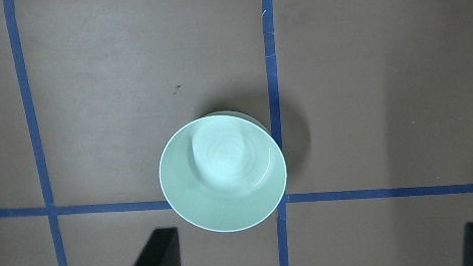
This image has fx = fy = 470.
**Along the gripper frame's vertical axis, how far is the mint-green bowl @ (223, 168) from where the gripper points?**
down by 8.0 centimeters

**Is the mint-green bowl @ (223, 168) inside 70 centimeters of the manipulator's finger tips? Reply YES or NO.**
YES

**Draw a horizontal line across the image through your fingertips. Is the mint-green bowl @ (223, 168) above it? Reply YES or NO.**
YES

